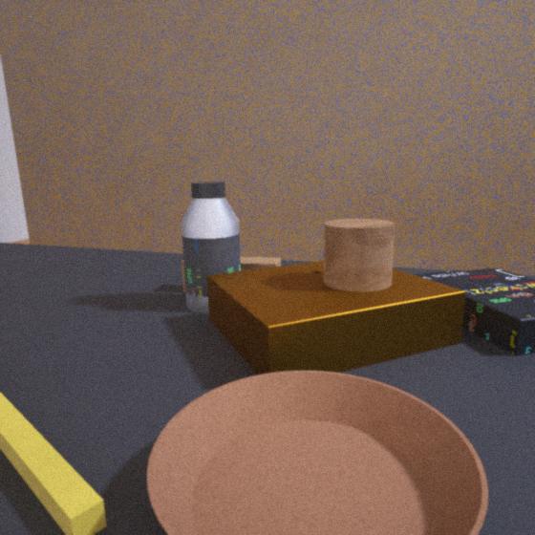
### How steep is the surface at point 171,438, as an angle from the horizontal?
57 deg

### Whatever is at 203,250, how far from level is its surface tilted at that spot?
90 deg

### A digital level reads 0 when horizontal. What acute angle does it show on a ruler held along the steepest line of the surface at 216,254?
90 deg

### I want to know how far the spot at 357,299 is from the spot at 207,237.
14.3 cm

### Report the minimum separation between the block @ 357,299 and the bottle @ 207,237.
1.3 cm

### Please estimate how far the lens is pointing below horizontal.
14 deg

